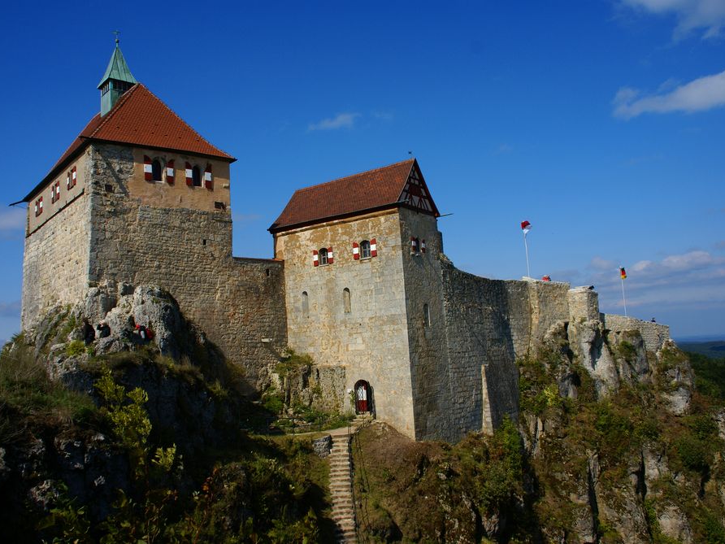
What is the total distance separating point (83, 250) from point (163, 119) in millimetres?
6491

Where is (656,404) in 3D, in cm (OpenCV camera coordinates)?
(1731, 781, 3912)

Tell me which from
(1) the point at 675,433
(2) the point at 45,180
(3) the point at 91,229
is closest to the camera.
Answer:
(3) the point at 91,229

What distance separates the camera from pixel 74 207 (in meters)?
24.5

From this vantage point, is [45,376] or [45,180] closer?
[45,376]

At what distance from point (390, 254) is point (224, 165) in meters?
7.80

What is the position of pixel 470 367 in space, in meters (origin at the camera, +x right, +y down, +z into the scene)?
(4.72, 4.21, 28.90)

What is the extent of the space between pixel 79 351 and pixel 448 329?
14.9m

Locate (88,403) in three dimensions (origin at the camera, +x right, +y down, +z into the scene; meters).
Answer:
(-7.03, 3.39, 16.71)

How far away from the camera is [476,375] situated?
96.0ft

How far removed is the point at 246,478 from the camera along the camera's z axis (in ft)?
62.1

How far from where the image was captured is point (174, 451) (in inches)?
676

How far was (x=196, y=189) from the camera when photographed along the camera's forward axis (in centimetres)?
2617

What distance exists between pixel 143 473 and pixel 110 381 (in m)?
2.56

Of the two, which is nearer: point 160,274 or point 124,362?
point 124,362

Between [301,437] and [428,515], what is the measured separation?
17.1ft

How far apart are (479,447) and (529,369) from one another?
869 centimetres

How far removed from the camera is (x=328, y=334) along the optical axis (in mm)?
27302

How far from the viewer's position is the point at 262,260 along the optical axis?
28.0m

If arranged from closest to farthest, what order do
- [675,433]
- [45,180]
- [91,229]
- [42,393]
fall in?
[42,393]
[91,229]
[45,180]
[675,433]

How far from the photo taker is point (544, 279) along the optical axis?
3921 cm

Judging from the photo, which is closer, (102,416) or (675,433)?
(102,416)

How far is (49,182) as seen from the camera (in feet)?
88.7
